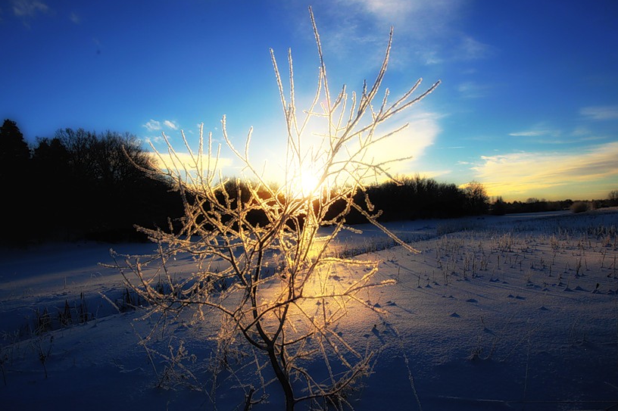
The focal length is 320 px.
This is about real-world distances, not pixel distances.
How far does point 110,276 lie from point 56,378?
30.4 feet

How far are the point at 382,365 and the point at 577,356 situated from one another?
1.60 metres

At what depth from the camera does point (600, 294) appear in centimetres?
423

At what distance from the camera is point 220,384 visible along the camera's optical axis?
8.58ft

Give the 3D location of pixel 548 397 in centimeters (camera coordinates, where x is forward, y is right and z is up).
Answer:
(221, 167, -135)

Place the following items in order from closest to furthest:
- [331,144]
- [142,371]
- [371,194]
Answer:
[331,144] < [142,371] < [371,194]

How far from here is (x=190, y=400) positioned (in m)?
2.45

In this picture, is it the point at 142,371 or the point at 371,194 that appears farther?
the point at 371,194

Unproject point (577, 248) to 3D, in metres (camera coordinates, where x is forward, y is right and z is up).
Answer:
(8.32, 6.81, -1.13)

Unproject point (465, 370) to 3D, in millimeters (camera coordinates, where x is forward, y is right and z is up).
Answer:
(2584, 1275, -1356)

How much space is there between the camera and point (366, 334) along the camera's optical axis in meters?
3.34

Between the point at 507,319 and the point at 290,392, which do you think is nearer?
the point at 290,392

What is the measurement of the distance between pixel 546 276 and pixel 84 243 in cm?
2489

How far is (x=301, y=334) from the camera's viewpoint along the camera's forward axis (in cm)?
324

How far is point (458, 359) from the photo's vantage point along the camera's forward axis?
2748 mm

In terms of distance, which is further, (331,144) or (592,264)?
(592,264)

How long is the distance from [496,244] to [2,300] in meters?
13.5

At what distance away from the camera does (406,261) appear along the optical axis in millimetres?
8194

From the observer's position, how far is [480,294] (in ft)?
15.3

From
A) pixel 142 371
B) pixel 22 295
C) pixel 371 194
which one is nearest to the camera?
pixel 142 371

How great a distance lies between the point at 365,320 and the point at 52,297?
8084 mm

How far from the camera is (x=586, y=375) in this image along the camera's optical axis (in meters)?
2.42

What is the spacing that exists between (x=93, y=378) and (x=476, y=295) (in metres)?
4.72
